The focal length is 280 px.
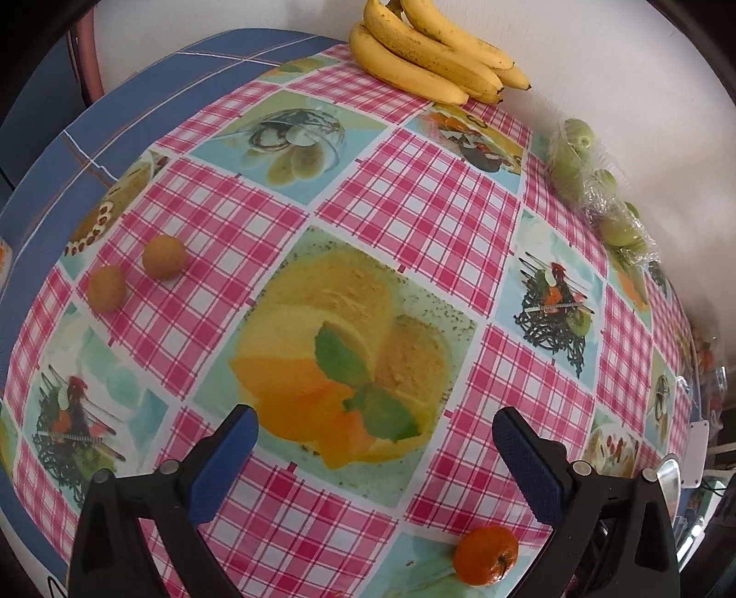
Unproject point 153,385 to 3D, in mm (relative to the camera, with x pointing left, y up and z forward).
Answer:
(113, -32, 110)

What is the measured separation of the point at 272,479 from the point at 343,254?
0.406 ft

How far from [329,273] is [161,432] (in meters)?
0.124

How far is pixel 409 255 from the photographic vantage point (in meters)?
0.164

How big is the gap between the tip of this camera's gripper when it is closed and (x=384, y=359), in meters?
0.022

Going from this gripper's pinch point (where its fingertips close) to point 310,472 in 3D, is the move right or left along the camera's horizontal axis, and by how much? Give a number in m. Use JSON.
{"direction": "left", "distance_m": 0.029}

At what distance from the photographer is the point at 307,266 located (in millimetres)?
148

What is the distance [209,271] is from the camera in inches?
5.31

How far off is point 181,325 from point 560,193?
34.5 cm

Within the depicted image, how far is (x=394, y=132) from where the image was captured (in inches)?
7.75

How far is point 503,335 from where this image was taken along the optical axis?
0.165 m

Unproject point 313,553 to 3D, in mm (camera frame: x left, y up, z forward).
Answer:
(30, -115, 105)

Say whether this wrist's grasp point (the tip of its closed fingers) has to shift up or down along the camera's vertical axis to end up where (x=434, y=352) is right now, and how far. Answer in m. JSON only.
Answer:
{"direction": "up", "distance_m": 0.019}

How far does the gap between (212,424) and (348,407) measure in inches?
2.69

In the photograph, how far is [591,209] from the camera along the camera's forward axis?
21.5cm

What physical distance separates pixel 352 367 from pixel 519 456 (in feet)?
0.286

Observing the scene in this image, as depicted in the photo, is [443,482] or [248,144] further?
[248,144]

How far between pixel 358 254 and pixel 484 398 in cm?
10.9

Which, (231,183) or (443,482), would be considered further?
(231,183)

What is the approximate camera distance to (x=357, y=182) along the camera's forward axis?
0.172 m

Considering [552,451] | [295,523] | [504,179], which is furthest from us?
[504,179]

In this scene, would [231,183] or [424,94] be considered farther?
[424,94]

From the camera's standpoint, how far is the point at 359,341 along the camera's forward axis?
143 mm

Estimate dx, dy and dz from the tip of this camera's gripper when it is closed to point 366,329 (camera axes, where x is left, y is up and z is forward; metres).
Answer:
(0.003, 0.032, 0.015)

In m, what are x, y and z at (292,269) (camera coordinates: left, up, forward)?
(0.043, 0.029, 0.146)

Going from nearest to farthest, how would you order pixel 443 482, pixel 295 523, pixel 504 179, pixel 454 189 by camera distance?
pixel 295 523
pixel 443 482
pixel 454 189
pixel 504 179

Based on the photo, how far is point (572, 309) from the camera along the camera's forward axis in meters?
0.189
